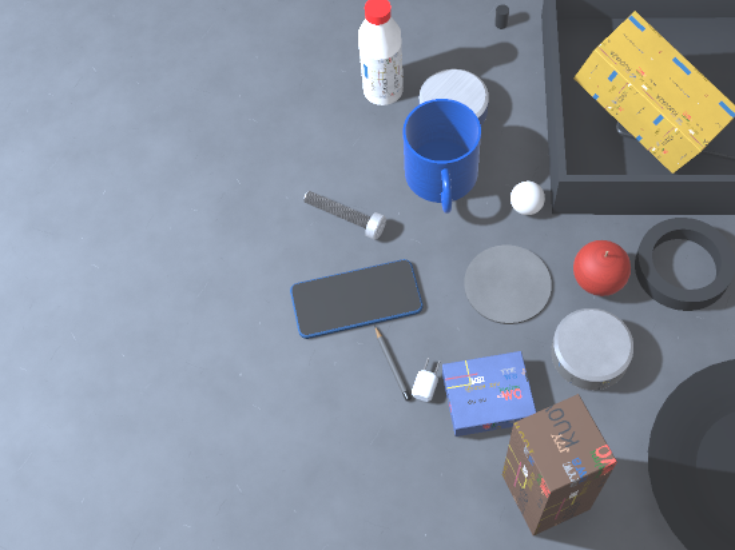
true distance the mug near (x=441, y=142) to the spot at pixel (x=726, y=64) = 376 mm
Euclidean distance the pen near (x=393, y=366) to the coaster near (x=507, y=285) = 163 mm
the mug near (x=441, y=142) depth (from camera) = 1266 mm
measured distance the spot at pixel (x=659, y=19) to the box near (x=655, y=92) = 229 mm
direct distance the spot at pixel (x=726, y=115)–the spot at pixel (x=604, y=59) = 150 mm
